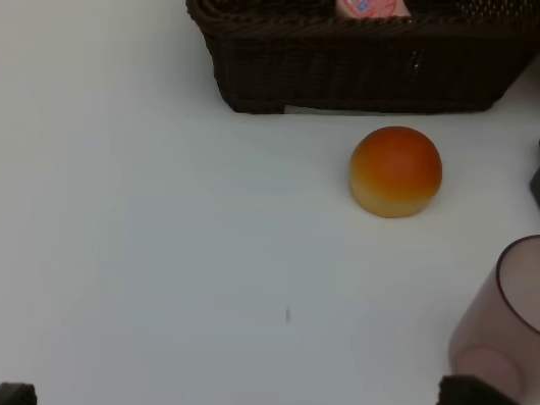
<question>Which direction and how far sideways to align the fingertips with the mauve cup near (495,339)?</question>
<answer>Just about 5.6 in to the right.</answer>
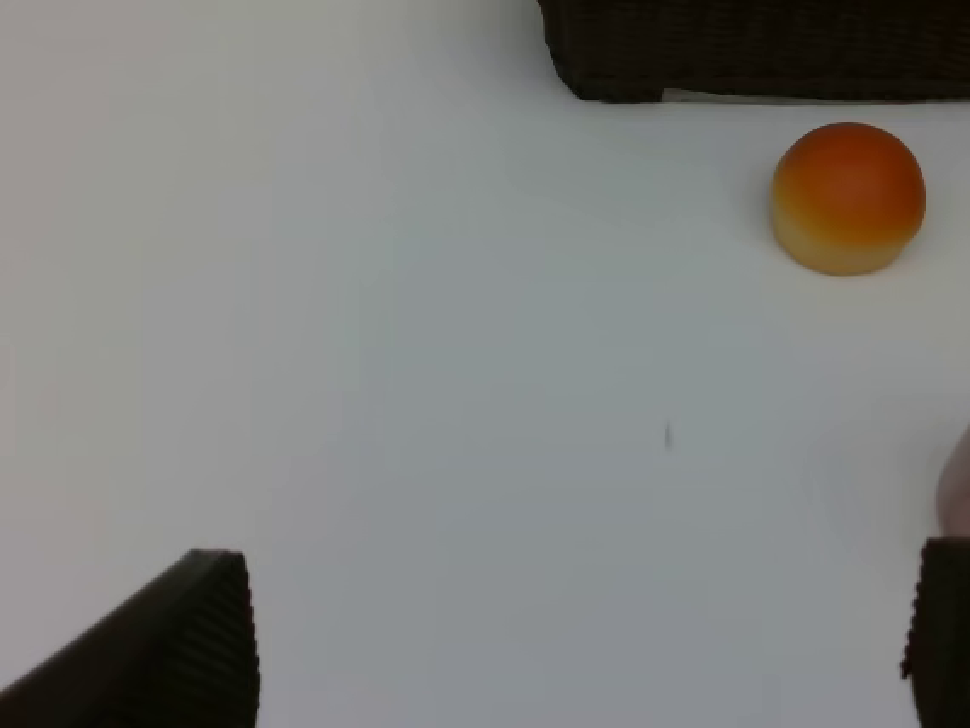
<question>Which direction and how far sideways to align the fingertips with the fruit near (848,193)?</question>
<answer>Just about 4.9 in to the right.</answer>
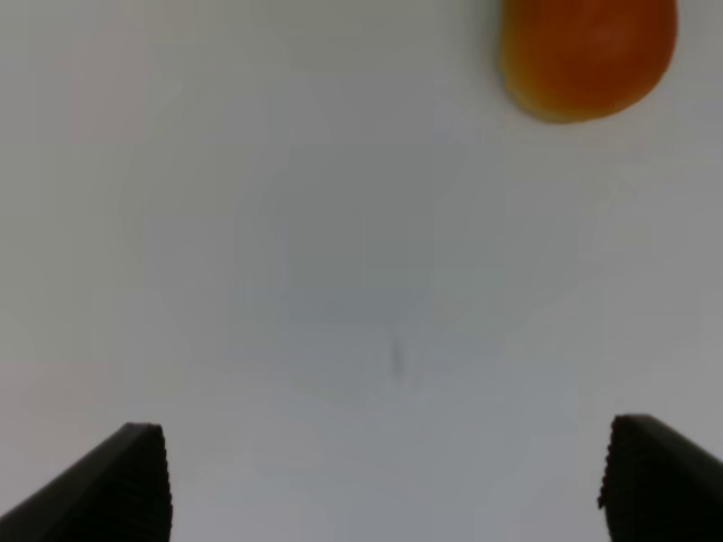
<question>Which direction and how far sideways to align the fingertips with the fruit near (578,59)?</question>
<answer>Just about 2.8 in to the right.</answer>
